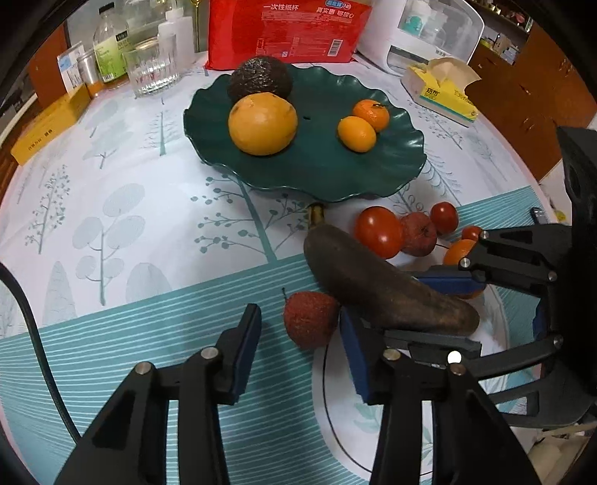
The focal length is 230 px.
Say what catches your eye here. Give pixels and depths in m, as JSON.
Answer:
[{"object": "small mandarin", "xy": [371, 115], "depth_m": 0.189}, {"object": "green leaf-shaped plate", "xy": [317, 175], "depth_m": 0.169}, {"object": "dark avocado", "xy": [260, 78], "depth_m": 0.156}, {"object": "round table", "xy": [123, 209], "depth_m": 0.145}, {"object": "small yellow kumquat", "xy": [356, 133], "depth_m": 0.174}, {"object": "red lychee", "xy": [310, 319], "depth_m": 0.107}]

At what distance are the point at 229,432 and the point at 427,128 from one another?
397mm

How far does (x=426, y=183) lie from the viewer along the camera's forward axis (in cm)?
20.1

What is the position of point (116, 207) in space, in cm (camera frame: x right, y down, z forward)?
(-15.0, -3.8, 14.5)

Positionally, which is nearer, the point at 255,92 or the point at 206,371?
the point at 206,371

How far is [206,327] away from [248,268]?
0.046m

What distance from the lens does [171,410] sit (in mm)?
98

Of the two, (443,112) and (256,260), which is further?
(443,112)

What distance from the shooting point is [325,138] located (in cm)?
19.5

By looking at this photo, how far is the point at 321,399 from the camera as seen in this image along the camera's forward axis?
11.4cm

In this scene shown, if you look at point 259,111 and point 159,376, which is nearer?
point 159,376

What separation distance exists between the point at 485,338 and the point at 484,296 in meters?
0.040

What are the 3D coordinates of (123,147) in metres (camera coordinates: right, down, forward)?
(-0.186, -0.113, 0.173)

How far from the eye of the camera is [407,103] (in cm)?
28.5

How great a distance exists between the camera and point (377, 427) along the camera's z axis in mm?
108

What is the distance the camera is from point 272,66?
0.527 ft

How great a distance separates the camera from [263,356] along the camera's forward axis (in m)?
0.121

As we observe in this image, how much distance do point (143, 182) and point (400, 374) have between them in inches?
8.55
